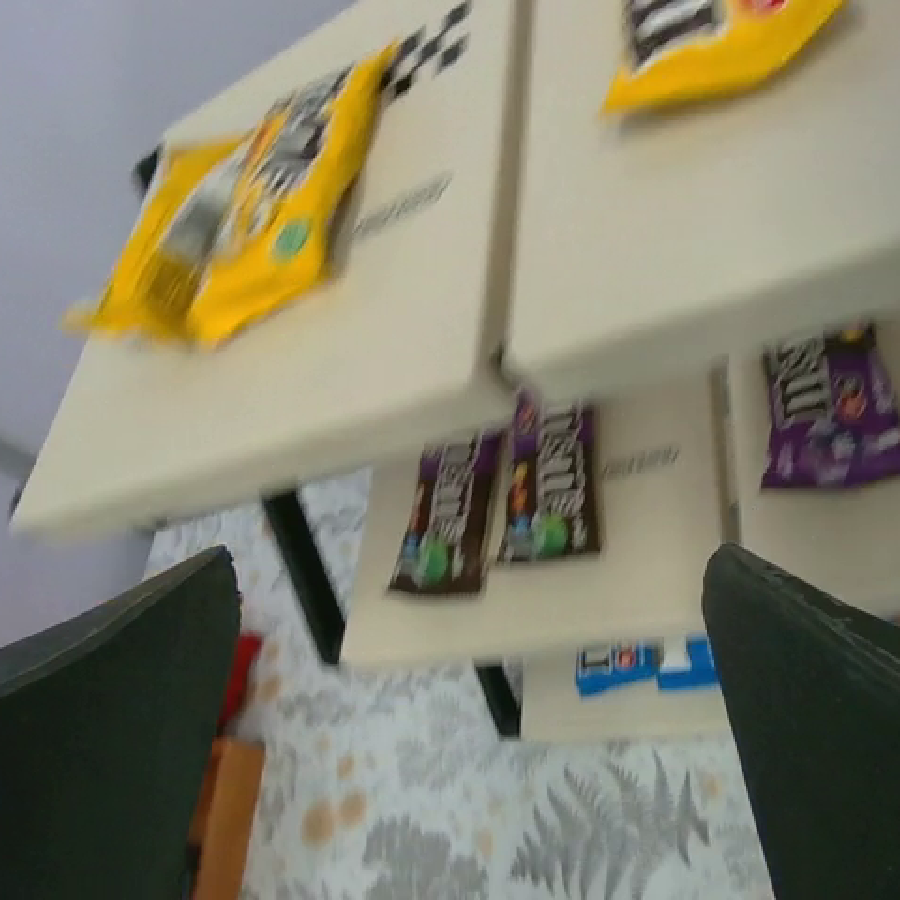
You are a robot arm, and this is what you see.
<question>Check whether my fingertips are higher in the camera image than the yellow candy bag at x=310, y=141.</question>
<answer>no</answer>
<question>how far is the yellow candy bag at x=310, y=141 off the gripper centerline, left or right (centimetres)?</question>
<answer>left: 6.0 centimetres</answer>
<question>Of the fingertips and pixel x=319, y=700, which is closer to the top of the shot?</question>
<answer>the fingertips</answer>
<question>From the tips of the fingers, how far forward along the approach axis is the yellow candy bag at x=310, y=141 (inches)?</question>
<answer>7.8 inches</answer>
